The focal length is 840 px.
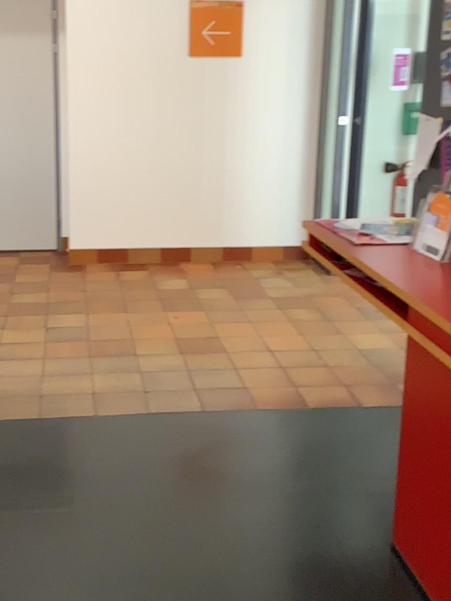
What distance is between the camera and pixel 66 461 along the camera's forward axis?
333 centimetres

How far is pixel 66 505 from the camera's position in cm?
302

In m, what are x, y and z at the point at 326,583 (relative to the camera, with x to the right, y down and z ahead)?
(0.31, 0.87, 2.67)

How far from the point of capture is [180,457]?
134 inches

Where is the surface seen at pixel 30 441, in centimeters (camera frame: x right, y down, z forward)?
(-81, 58, 348)

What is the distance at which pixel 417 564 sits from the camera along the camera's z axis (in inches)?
105

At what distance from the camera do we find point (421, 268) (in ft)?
9.51

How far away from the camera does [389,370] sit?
4451 millimetres

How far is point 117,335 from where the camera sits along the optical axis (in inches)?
188

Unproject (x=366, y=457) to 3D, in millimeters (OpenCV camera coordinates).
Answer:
(560, 626, 3456)

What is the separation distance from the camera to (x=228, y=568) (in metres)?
2.71

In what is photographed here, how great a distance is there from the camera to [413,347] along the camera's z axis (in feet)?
8.74
